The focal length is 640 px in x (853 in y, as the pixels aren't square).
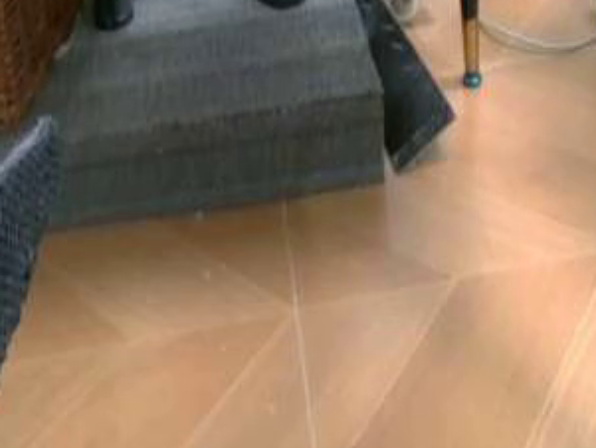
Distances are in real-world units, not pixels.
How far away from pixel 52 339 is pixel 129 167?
21.3 centimetres

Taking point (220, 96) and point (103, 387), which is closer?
point (103, 387)

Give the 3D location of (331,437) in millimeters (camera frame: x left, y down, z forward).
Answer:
(-34, 163, 688)

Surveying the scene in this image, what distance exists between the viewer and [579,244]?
2.727 feet

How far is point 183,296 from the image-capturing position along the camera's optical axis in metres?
0.84

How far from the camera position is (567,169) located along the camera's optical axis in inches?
36.72

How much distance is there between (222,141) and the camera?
3.001 feet

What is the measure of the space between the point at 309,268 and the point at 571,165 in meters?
0.40

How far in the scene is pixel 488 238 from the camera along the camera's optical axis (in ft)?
2.81

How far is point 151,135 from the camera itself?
90.4 cm

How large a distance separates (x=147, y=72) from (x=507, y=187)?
0.57 m

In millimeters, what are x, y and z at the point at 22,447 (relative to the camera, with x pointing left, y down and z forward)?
(304, 183, 713)

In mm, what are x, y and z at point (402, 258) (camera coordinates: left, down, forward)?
(-136, 31, 850)

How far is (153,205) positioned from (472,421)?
50.5cm

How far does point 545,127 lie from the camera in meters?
1.00

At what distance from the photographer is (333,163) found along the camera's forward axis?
0.94 metres

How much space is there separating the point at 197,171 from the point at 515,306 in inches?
17.79

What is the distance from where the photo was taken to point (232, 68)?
3.253ft

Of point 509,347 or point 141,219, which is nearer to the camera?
point 509,347

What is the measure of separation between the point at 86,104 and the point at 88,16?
0.910ft
